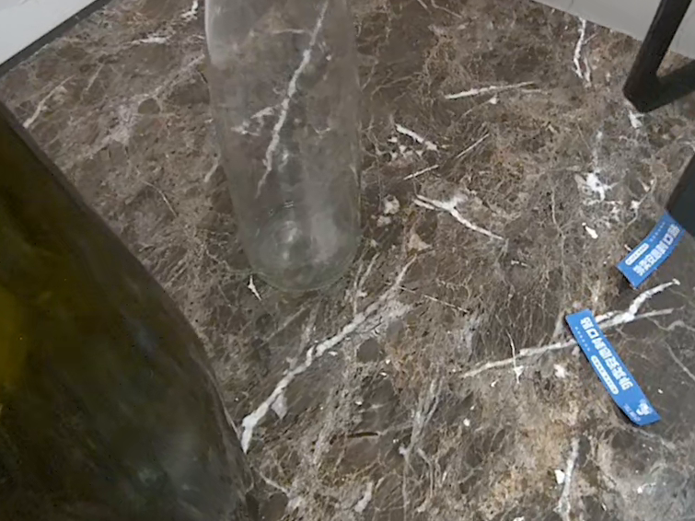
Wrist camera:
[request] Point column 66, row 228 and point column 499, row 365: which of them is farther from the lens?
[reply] Point column 499, row 365 is further away.
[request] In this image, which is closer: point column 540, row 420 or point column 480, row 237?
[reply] Should be point column 540, row 420.
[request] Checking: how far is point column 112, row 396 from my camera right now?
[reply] Looks like 17.5 cm.
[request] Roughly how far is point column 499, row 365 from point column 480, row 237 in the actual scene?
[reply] Somewhere around 9.4 cm.
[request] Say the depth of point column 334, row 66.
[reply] Point column 334, row 66 sits about 29.5 cm away.
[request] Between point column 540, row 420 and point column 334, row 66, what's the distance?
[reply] About 21.6 cm.
